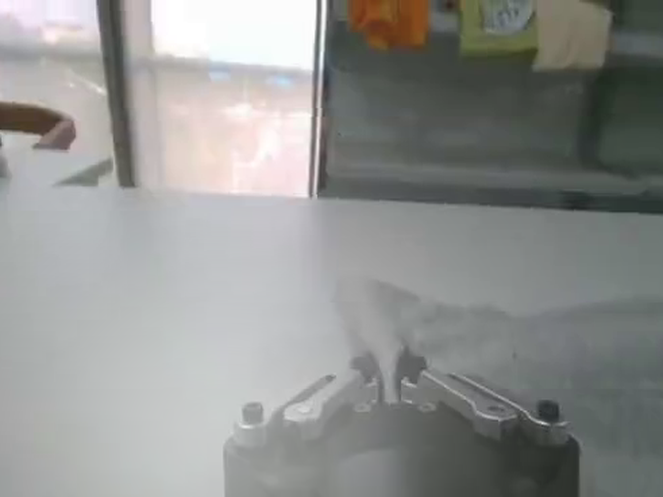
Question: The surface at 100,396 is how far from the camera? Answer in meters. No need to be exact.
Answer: About 0.2 m

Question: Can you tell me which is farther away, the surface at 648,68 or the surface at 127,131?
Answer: The surface at 127,131

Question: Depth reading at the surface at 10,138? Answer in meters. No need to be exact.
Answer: About 1.6 m

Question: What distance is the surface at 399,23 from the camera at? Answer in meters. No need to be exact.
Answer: About 1.0 m

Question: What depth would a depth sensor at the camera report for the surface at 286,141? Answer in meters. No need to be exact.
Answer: About 1.7 m

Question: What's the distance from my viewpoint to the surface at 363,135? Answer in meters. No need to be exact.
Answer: About 1.5 m

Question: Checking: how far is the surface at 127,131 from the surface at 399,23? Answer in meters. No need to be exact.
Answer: About 1.1 m

